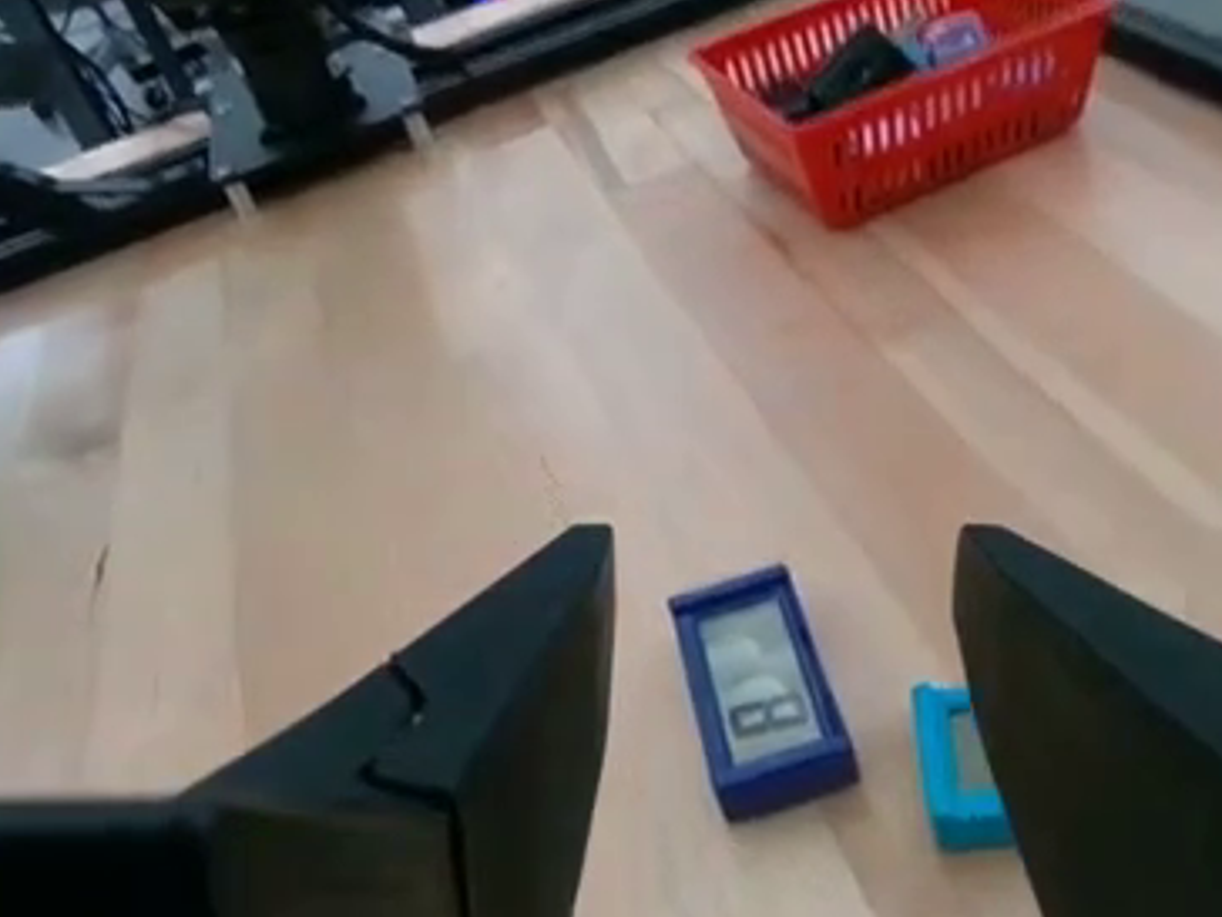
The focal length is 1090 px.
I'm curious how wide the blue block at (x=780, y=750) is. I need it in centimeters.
roughly 3.3 centimeters

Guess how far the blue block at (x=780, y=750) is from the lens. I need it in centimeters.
roughly 26.4 centimeters

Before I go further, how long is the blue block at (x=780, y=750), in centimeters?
roughly 6.3 centimeters

